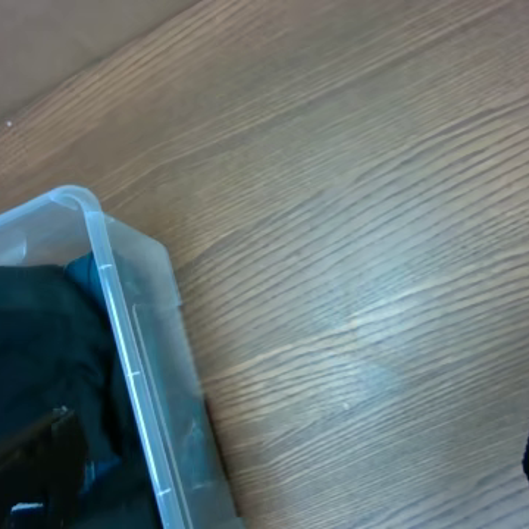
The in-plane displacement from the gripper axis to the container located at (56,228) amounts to 209 millimeters to the left and 67 millimeters down.
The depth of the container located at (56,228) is 394 millimeters.
